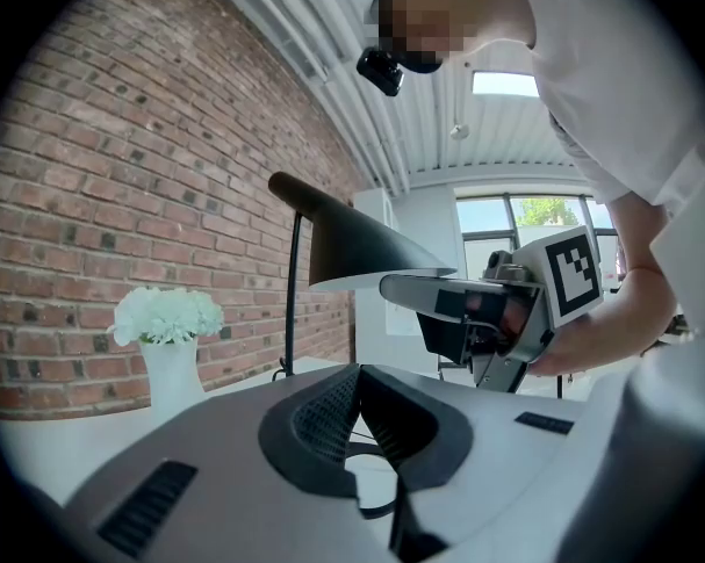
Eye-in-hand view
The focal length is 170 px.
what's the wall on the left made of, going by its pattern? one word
brick
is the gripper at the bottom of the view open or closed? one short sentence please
the gripper looks open, with a gap between its dark fingers.
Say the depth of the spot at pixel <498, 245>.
The depth is 7.1 ft.
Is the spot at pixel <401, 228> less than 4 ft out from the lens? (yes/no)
No
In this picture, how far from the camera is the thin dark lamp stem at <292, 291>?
That's 0.8 ft.
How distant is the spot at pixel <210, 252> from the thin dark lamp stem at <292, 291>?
Approximately 1.5 ft.
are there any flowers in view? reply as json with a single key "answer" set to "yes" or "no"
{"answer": "yes"}
